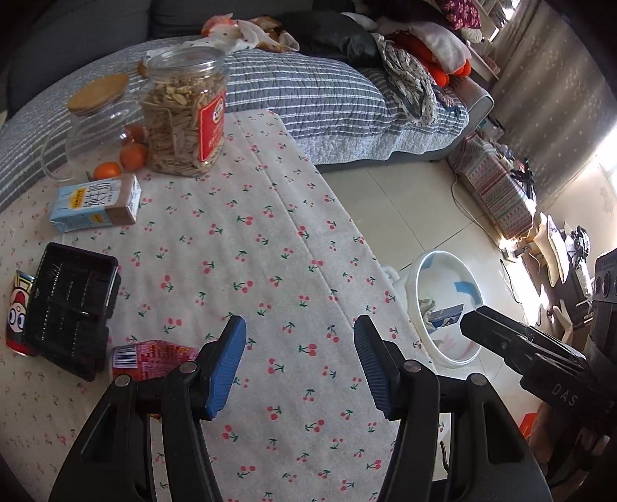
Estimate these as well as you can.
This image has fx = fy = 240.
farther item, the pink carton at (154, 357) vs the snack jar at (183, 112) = The snack jar
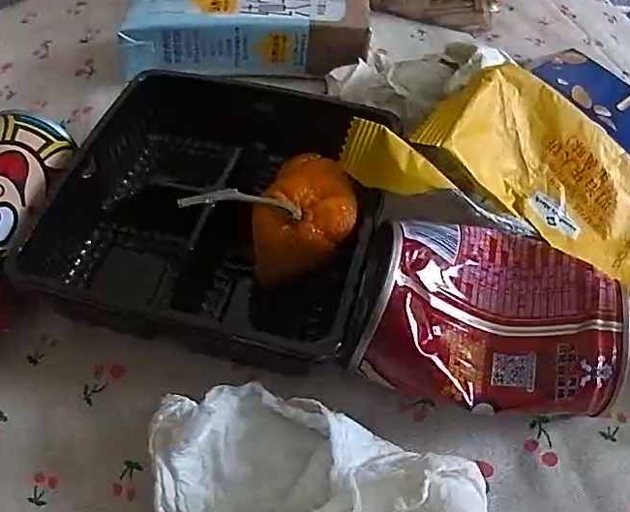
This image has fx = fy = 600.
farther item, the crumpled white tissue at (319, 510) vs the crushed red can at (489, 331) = The crushed red can
